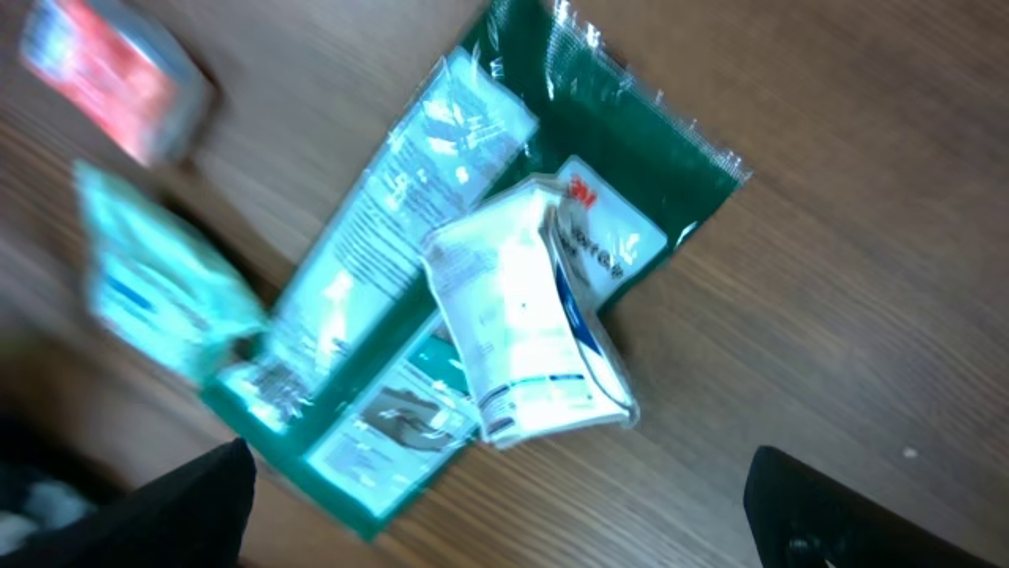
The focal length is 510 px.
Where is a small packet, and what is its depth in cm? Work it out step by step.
Position in the image: (541, 362)
Edges: (484, 208), (562, 429)
Size in pixels = √((562 - 484)² + (429 - 208)²) = 234 px
Actual size ≈ 11.2 cm
Distance = focal length × actual size / size in pixels = 510 × 11.2 / 234 = 24.4 cm
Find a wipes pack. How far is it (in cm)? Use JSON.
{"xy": [527, 108], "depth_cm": 23.6}
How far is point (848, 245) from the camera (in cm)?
22.8
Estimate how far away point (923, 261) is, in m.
0.22
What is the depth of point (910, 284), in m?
0.23
